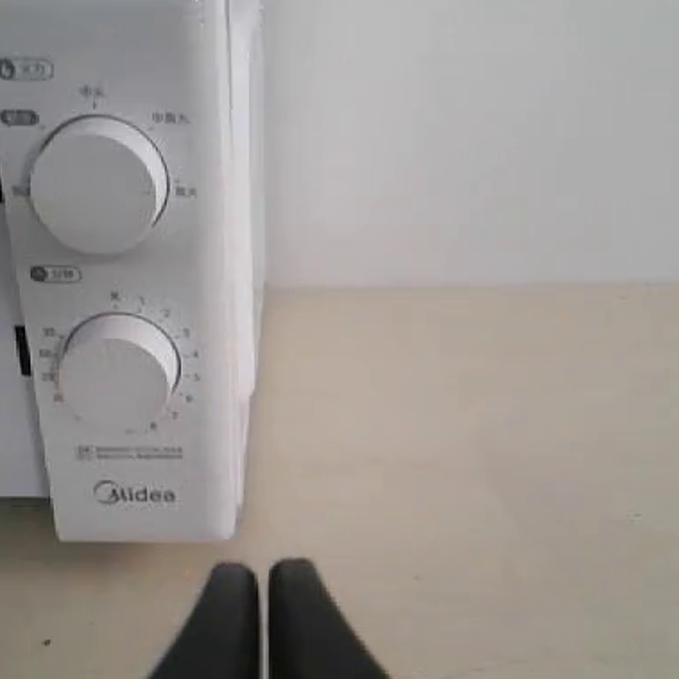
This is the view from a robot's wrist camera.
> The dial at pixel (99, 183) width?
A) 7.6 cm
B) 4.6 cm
B) 4.6 cm
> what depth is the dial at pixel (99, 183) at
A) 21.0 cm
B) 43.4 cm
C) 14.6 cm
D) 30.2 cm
D) 30.2 cm
